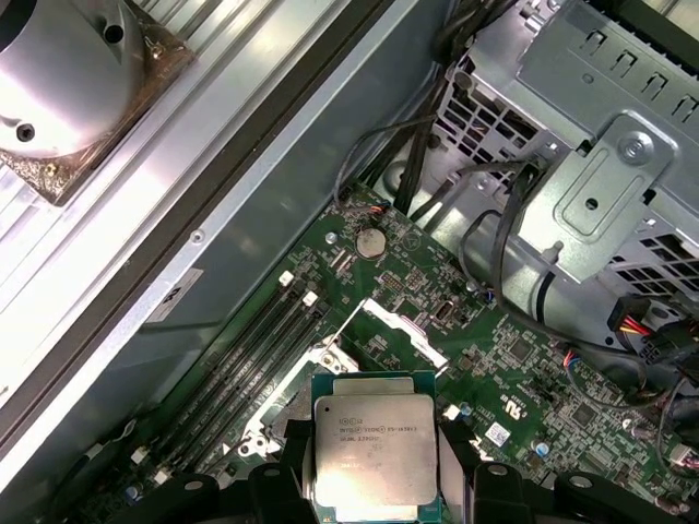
Q: Estimate how far from the lens the cpu cover near (x=402, y=330) is.
A: 18.7 inches B: 11.5 inches
A: B: 11.5 inches
Q: quick q: point (x=138, y=296) farther from cam than point (x=342, y=259)?
A: Yes B: No
A: B: No
Q: depth from camera for point (x=251, y=484)
A: 2.6 inches B: 4.0 inches
A: B: 4.0 inches
Q: Point (x=138, y=447) is less than 5 inches from camera, true?
A: No B: Yes
A: A: No
Q: Point (x=122, y=188) is how far from point (x=138, y=296)?
A: 3.0 inches B: 5.0 inches C: 1.8 inches D: 8.3 inches
A: D: 8.3 inches
Q: What is the true 3D distance from the cpu cover near (x=402, y=330) to point (x=138, y=447)?
A: 13.6 inches B: 7.6 inches
A: B: 7.6 inches
Q: Distance between point (x=189, y=438) and point (x=453, y=359) please
A: 2.2 inches B: 7.3 inches C: 4.0 inches
A: B: 7.3 inches
Q: Can you tell how far point (x=453, y=359) is from the camera?
A: 17.3 inches B: 11.4 inches
A: B: 11.4 inches
